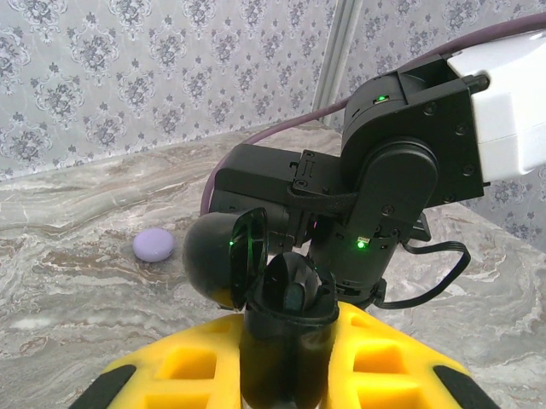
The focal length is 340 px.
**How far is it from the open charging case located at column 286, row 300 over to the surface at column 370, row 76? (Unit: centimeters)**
82.1 cm.

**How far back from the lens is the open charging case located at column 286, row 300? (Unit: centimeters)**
6.5 cm.

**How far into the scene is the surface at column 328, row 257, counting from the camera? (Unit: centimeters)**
20.2 cm.

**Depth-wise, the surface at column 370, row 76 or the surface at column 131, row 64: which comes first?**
The surface at column 131, row 64.

